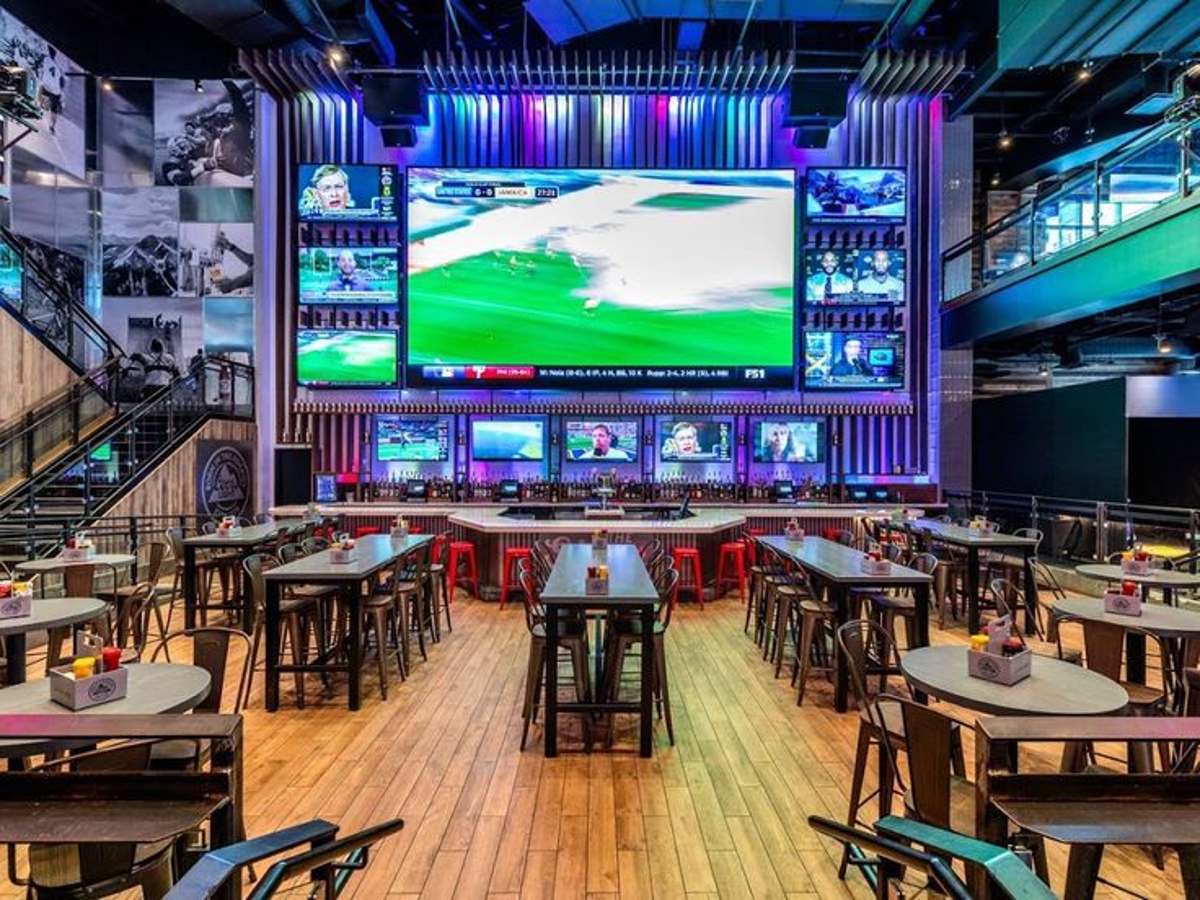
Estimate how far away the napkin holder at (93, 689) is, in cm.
236.9
